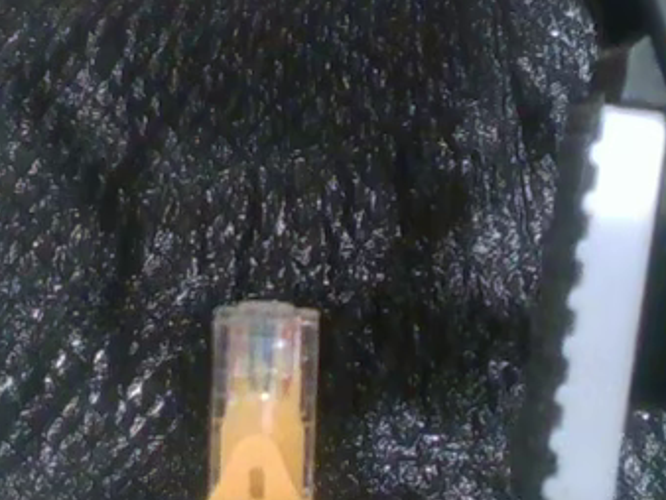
Check whether the distance from the camera to the surface at (284, 8) is below 1000 mm. Format: JSON
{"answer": true}

How far does the surface at (489, 286) lie from the point of view of this shot in millimetres? Format: JSON
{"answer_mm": 402}

Estimate the distance that separates the surface at (284, 8) and the surface at (178, 420). (in millimetres) Format: JSON
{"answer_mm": 149}

In this picture, how far from the camera is the surface at (192, 111) in millimetres? Format: JSON
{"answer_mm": 418}

Say the depth of the surface at (456, 42). (in millimetres) Format: JSON
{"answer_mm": 420}

What's the depth of the surface at (178, 420) in this frame in millimetres? Format: JSON
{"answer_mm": 395}

So how far away from us is the surface at (48, 373) in this picture in millimetres? Format: JSON
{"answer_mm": 400}

